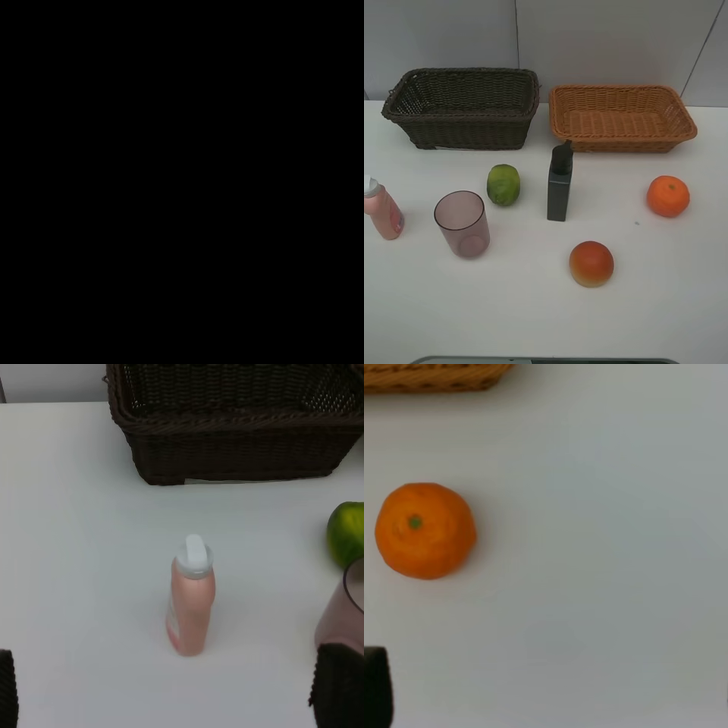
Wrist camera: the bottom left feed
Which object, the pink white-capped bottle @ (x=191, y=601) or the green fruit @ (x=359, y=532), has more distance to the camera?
green fruit
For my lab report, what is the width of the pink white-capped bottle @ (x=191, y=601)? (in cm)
3.4
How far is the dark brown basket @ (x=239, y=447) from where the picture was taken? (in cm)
48.6
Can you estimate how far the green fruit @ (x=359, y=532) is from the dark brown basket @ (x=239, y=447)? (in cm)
14.7
